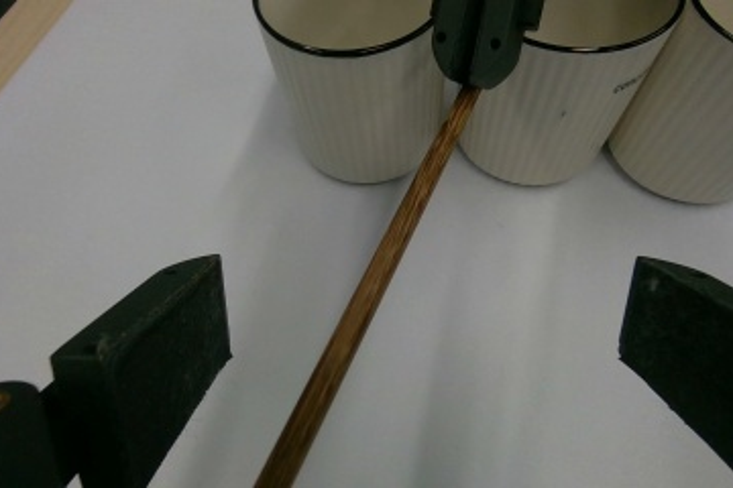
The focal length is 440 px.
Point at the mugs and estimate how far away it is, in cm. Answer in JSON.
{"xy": [355, 86], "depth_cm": 18.8}
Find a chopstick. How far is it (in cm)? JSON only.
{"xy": [381, 283], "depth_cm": 11.1}
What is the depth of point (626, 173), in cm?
25.5
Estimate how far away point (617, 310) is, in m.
0.220
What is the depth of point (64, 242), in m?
0.257
